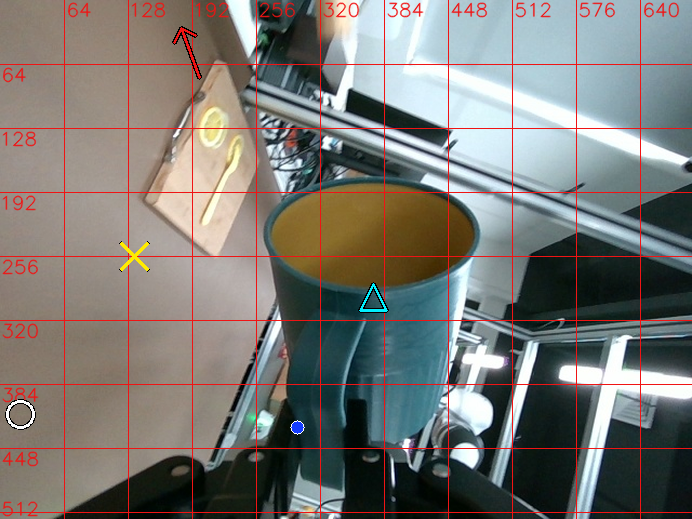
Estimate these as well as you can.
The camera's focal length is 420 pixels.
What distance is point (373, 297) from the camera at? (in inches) 5.0 inches
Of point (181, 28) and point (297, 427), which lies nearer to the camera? Point (297, 427)
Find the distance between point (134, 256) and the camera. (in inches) 23.5 inches
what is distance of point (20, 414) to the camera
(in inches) 18.6 inches
